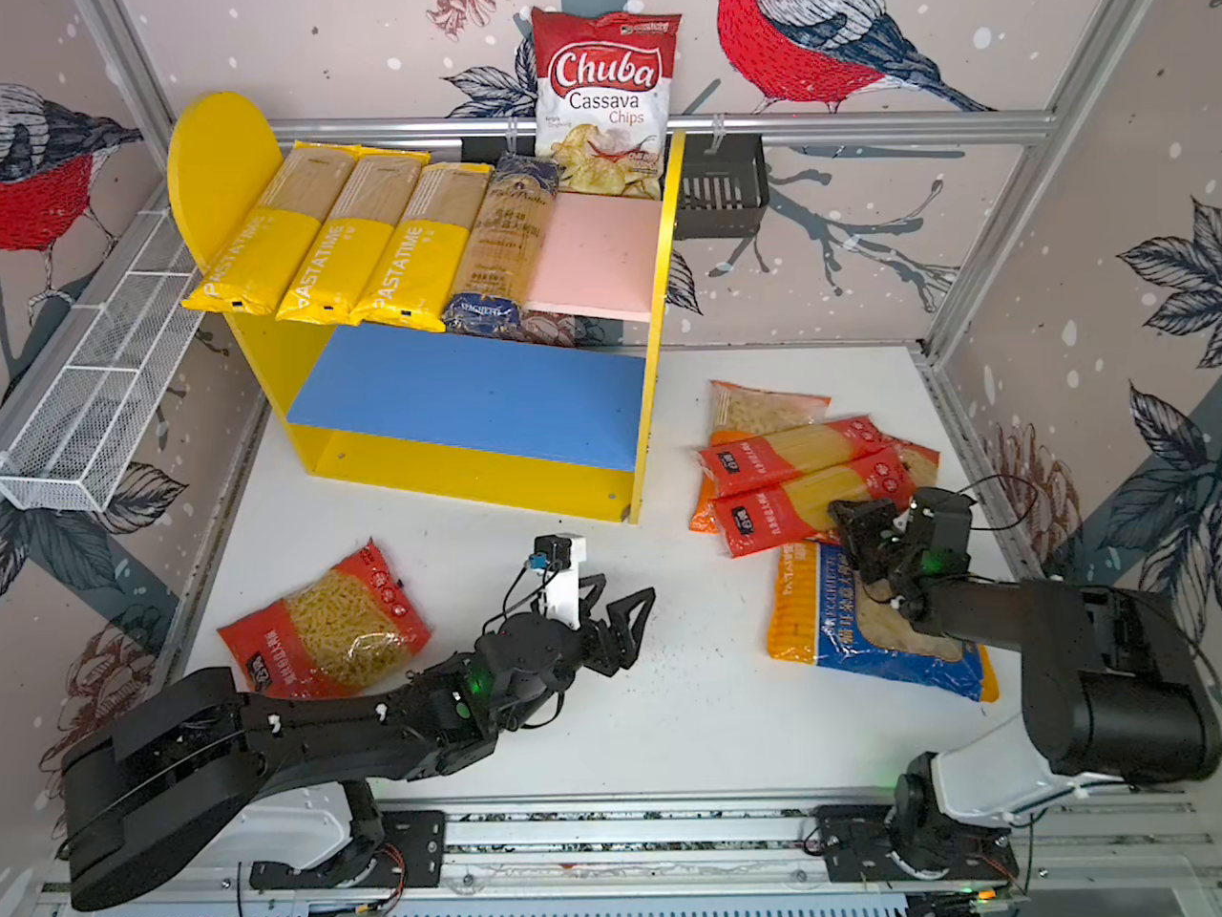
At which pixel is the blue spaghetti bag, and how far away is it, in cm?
(512, 235), 75.0 cm
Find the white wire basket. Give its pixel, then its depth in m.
(71, 455), 0.707 m
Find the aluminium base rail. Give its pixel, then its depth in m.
(668, 878), 0.734 m
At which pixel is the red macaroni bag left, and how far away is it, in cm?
(336, 635), 86.3 cm
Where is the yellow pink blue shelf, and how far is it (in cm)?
(554, 411), 96.1 cm
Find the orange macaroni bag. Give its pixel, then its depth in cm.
(736, 411), 108.8 cm
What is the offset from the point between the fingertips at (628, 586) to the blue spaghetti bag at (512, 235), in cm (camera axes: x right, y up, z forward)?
-12.8, 38.8, -3.2
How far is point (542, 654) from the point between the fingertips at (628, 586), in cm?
20.2
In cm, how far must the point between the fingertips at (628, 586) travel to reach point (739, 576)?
23.0
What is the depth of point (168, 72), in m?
0.903
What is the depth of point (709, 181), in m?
0.966
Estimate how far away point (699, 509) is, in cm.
100.2
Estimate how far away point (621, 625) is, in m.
0.690
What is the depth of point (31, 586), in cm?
73.1
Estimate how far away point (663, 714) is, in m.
0.845
